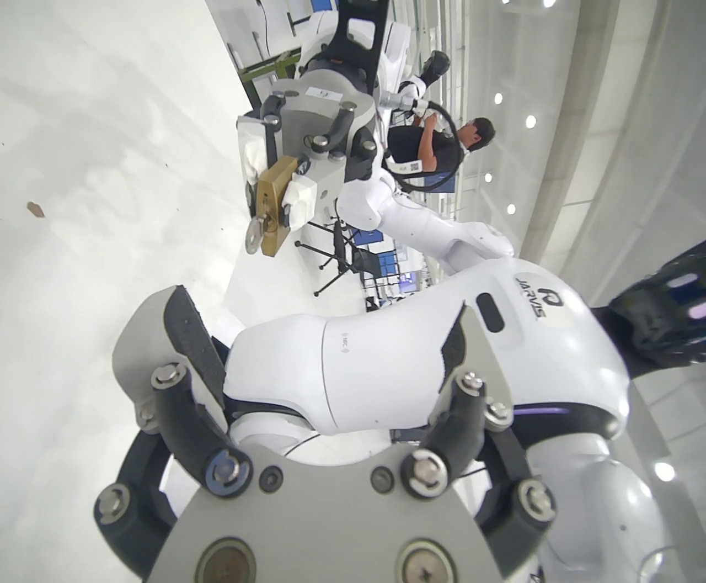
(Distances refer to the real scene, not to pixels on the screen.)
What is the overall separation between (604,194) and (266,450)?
16.639 feet

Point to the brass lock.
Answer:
(274, 202)

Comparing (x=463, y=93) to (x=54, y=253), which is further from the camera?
(x=463, y=93)

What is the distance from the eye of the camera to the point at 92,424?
0.217 meters

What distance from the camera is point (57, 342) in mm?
201

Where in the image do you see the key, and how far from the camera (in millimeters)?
(255, 236), 124 millimeters

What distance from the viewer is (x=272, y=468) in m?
0.061

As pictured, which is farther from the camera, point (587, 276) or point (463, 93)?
point (463, 93)

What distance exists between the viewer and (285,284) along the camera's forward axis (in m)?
2.315

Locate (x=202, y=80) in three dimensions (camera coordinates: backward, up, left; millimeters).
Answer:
(-443, 378, 233)

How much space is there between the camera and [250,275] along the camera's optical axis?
5.754ft

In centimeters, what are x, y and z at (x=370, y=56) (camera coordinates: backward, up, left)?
(-18.8, 17.7, -2.7)

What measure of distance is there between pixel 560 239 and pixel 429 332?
5404 mm

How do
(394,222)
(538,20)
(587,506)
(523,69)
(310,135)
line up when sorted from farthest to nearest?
(523,69) > (538,20) > (394,222) > (587,506) > (310,135)

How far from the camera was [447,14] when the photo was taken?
12.360ft

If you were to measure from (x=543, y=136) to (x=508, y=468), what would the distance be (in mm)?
5373

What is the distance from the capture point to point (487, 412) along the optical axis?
0.078 meters

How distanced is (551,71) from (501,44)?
1016 mm

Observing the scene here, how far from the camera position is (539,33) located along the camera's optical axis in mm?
3090
